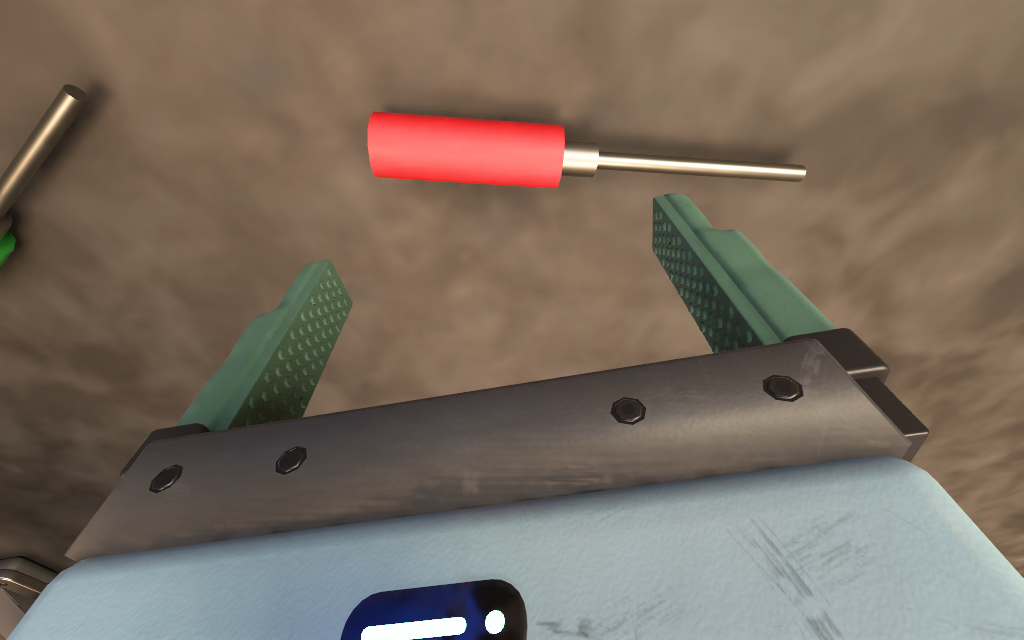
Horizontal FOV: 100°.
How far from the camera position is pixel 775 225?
243 mm

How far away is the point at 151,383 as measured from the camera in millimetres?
304

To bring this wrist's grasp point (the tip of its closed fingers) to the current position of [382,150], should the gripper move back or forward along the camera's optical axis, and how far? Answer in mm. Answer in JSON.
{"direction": "forward", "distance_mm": 34}

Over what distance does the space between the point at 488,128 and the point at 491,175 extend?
2.0 centimetres

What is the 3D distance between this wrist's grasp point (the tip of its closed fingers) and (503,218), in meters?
0.09

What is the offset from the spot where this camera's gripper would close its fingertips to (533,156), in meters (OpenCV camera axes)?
(0.016, -0.049, 0.038)

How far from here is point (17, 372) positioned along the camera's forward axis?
11.59 inches

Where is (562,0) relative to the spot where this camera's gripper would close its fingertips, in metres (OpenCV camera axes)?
(0.028, -0.109, 0.026)

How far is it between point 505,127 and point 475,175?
2.4cm

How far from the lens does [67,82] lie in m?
0.19

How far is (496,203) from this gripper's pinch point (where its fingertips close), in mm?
88

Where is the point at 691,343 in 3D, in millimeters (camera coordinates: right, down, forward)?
(124, 16, 296)

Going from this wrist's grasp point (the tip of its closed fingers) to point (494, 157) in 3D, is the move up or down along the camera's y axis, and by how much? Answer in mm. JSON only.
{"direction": "up", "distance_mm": 48}

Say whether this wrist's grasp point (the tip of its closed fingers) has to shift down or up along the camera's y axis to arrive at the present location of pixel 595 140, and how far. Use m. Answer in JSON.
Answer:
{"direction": "up", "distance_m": 0.065}

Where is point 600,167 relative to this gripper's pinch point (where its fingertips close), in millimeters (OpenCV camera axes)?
(49, -49, 52)

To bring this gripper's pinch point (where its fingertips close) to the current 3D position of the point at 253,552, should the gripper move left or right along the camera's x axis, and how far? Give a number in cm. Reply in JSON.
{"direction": "left", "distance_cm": 2.5}

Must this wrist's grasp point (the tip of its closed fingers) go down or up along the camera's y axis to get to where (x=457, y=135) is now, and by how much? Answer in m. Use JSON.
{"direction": "up", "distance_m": 0.057}

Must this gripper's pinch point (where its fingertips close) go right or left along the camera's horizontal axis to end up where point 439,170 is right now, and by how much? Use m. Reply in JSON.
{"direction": "left", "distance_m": 0.026}

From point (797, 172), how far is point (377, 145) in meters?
0.20

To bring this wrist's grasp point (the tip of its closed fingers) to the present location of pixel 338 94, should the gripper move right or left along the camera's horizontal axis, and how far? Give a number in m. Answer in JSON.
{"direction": "left", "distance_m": 0.072}
